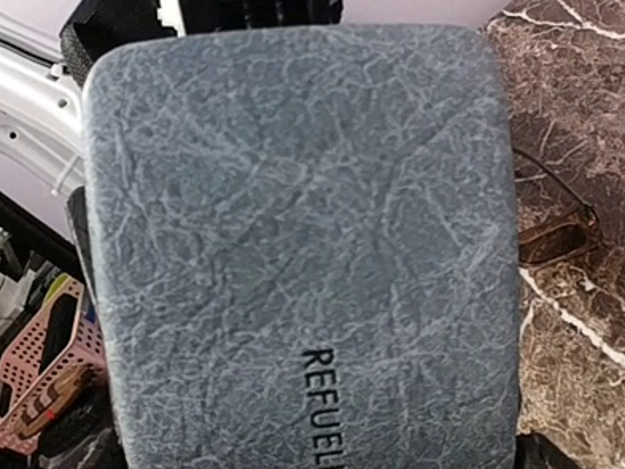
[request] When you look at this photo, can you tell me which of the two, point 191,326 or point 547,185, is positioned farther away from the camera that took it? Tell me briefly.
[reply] Point 547,185 is further away.
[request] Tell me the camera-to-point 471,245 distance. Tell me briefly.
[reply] 81 millimeters or so.
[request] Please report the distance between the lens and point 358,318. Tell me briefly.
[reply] It's about 80 millimeters away.
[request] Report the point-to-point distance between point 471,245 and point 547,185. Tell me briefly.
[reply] About 353 millimeters apart.
